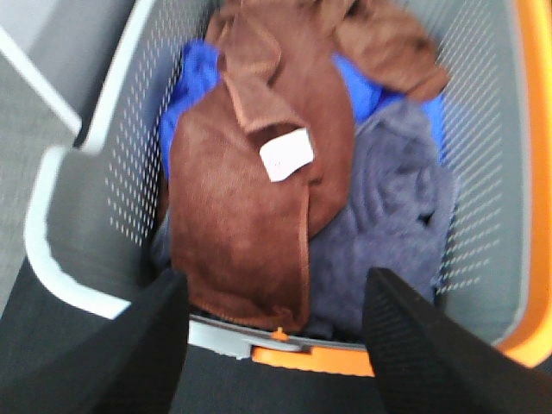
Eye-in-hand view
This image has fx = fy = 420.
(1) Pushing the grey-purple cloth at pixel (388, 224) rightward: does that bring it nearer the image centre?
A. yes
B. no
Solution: B
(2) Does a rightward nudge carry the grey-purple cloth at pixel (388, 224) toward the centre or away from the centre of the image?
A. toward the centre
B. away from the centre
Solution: B
